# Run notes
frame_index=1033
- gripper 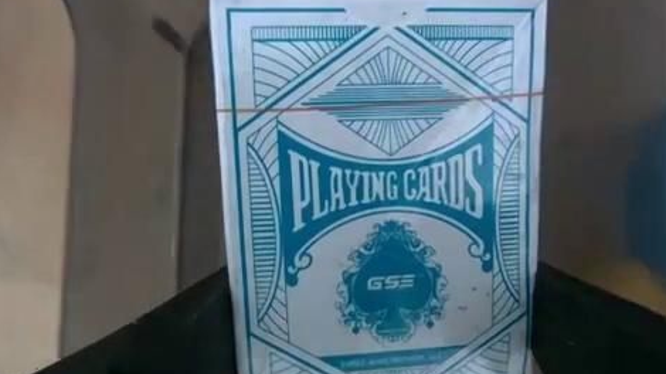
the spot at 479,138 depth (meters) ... 0.088
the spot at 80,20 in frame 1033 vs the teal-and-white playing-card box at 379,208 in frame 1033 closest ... teal-and-white playing-card box at 379,208 in frame 1033
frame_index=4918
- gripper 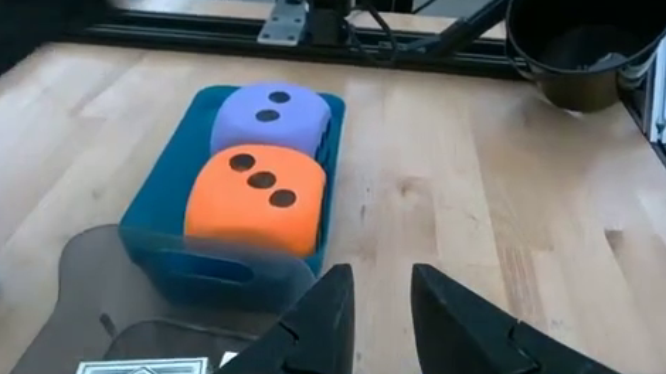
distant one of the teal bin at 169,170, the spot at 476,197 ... spot at 476,197
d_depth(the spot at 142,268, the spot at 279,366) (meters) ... 0.211
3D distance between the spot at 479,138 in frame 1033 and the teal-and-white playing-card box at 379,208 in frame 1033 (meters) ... 0.024
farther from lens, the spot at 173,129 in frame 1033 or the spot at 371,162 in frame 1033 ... spot at 173,129 in frame 1033
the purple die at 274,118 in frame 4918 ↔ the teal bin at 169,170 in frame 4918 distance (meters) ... 0.082
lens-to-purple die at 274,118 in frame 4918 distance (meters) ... 0.336
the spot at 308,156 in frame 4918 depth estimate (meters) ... 0.307
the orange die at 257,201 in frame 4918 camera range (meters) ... 0.271
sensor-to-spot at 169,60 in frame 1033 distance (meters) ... 0.180
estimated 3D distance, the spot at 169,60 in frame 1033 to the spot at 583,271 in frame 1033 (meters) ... 0.173
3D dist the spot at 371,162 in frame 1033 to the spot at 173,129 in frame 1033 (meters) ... 0.115
